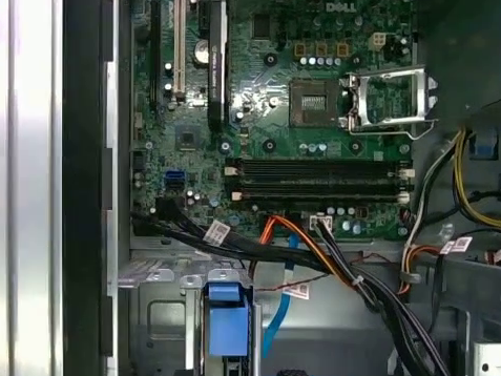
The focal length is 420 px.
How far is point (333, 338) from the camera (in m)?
0.387
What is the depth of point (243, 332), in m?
0.228
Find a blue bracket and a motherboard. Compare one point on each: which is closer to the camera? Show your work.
Blue bracket: pixel (228, 303), depth ≈ 23.2 cm
Motherboard: pixel (258, 126), depth ≈ 36.5 cm
Comparison: 23.2 < 36.5
Closer to the camera: blue bracket
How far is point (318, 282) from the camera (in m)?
0.386
